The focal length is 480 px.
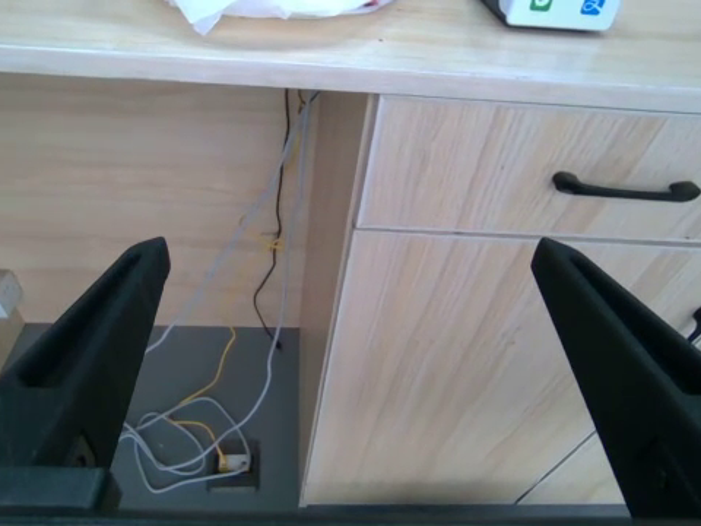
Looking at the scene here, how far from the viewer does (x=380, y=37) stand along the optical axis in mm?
393

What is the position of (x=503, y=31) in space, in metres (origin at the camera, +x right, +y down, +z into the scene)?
(0.128, -0.195, 0.430)

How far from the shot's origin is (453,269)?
0.50m

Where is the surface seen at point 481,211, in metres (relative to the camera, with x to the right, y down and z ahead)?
(0.116, -0.045, 0.451)

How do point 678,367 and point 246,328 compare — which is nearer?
point 678,367

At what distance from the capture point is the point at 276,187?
1.00m

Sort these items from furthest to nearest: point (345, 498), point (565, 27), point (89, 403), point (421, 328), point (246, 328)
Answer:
point (246, 328), point (345, 498), point (421, 328), point (565, 27), point (89, 403)

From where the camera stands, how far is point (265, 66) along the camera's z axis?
34.2cm

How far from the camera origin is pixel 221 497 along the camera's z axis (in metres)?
1.04

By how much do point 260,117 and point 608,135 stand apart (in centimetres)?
62.7

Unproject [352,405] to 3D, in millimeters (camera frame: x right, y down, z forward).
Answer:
(3, 200, 691)

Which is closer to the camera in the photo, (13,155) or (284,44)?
(284,44)

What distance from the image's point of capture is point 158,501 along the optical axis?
1021 mm

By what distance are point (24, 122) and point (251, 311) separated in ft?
2.15

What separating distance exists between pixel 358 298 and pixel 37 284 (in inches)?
39.32

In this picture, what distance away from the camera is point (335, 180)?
0.55 meters

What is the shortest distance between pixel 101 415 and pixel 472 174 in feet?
1.24

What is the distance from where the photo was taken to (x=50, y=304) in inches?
47.97

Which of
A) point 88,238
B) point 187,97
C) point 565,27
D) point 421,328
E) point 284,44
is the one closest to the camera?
point 284,44

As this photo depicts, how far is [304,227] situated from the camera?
108.3cm

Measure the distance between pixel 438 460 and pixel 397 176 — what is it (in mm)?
603

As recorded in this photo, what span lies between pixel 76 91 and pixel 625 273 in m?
0.87

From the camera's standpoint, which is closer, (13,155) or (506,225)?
(506,225)
